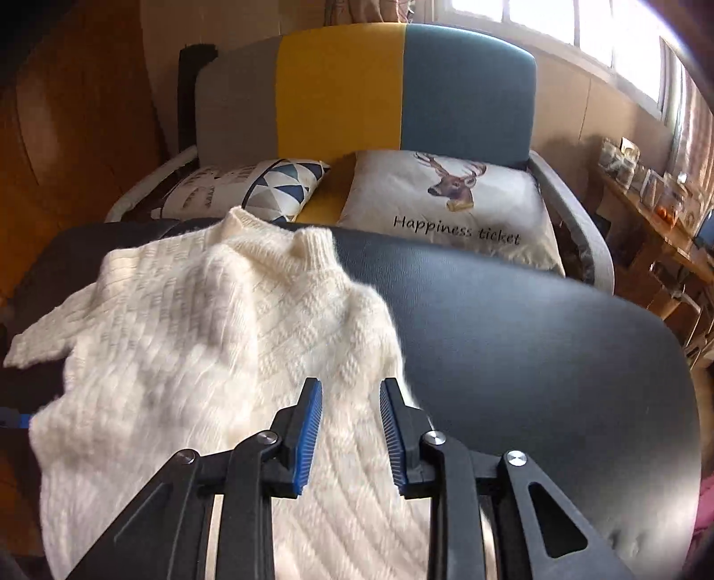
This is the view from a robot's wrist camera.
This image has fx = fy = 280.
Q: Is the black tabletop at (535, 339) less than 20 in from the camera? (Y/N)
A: Y
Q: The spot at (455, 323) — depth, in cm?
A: Estimated at 24.2 cm.
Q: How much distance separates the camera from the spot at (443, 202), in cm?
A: That's 53.1 cm.
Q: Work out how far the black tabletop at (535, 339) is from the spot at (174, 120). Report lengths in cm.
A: Looks like 164.4 cm.
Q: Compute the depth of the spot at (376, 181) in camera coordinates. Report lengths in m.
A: I'd say 0.579 m.
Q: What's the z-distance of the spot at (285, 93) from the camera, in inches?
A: The depth is 24.3 in.
